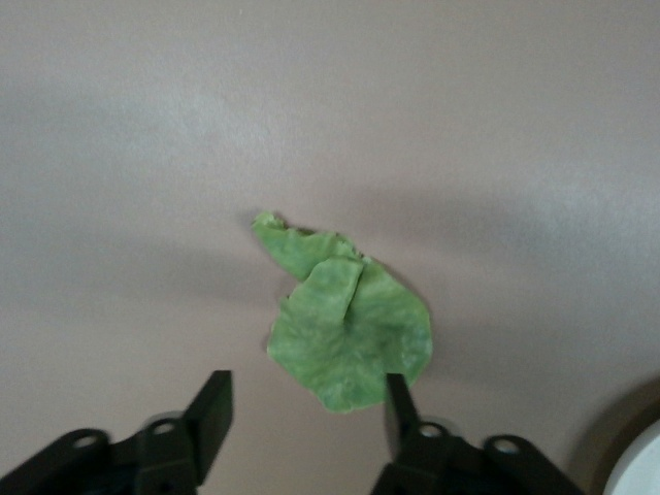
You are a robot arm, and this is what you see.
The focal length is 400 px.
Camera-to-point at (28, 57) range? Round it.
10 inches
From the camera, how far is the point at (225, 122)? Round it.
10 inches
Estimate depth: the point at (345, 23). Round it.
9 inches
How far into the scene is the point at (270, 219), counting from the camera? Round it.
10 inches
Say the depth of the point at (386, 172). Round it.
10 inches
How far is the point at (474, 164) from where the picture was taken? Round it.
10 inches
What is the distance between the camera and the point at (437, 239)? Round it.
10 inches
